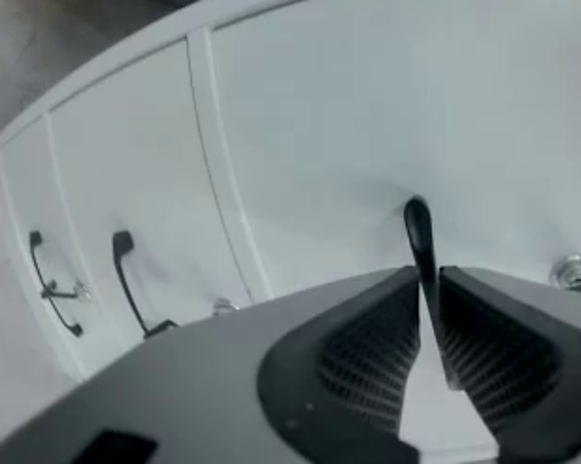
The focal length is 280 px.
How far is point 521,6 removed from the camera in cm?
6.5

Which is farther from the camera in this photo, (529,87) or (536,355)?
(529,87)

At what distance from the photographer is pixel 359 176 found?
0.118 meters

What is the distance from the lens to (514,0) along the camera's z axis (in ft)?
0.215

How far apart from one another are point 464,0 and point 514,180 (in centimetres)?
8.4

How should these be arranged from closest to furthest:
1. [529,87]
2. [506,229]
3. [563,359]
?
[563,359], [529,87], [506,229]

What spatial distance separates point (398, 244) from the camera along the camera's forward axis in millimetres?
124

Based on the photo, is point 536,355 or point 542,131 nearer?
point 536,355

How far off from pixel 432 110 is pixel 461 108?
0.49 inches

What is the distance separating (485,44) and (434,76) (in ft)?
0.089

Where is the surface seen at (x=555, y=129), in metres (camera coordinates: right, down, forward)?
(0.109, -0.037, 0.080)

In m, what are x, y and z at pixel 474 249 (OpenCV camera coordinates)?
(0.080, 0.013, 0.114)

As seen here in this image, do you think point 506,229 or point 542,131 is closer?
point 542,131

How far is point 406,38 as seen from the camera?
91 millimetres

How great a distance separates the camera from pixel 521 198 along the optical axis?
9.8cm

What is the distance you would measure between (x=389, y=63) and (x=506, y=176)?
0.237ft

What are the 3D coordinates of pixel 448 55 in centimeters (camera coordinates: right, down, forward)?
(6.0, -7.0, 8.7)

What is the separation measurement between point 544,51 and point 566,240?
9.2 centimetres

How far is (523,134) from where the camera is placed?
0.087 m

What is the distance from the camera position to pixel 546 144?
8.4 centimetres

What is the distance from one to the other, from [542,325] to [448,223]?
0.068 metres

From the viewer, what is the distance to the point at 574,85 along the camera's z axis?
0.068 meters

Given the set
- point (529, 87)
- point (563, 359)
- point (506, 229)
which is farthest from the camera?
point (506, 229)
